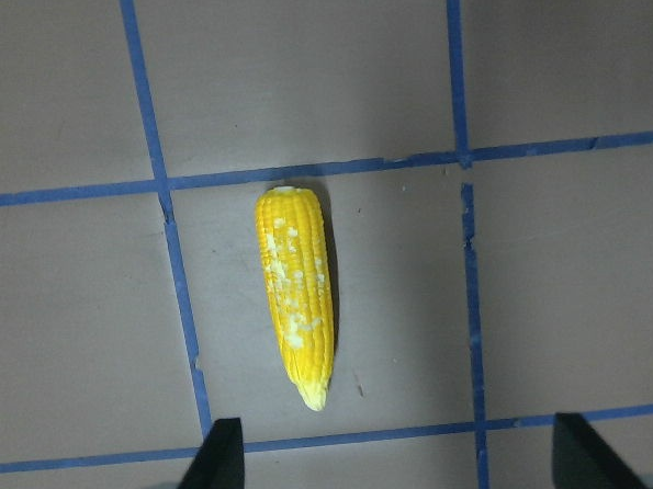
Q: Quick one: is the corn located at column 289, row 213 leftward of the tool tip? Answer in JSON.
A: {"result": true}
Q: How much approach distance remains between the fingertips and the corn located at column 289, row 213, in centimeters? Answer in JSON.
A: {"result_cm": 20.4}
